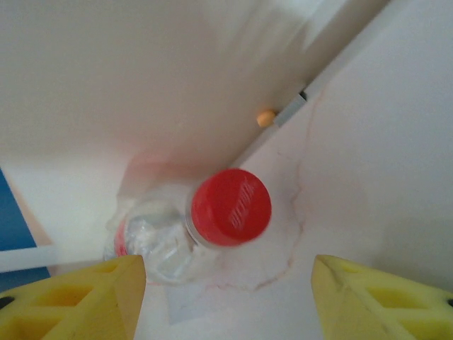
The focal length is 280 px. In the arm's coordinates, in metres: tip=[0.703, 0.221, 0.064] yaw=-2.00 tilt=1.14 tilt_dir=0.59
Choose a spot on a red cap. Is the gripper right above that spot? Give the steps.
Red cap: at (231, 202)
Spot straight below the gripper: (314, 254)
Error right in the image ≈ -0.005 m
Error up in the image ≈ 0.023 m
Image right, in the arm's axes = (cos(yaw), sin(yaw)) = (cos(-2.00), sin(-2.00)) = (-0.416, -0.909)
Image up, in the arm's axes = (-sin(yaw), cos(yaw)) = (0.909, -0.416)
Move = error right × image right + error up × image up = -0.005 × (-0.416, -0.909) + 0.023 × (0.909, -0.416) = (0.023, -0.005) m
Target = tip + move = (0.703, 0.221) + (0.023, -0.005) = (0.726, 0.216) m
Distance to move = √(0.023² + (-0.005)²) = 0.024 m
Lined up (within 0.02 m)? 0.024 ≥ 0.02, so no
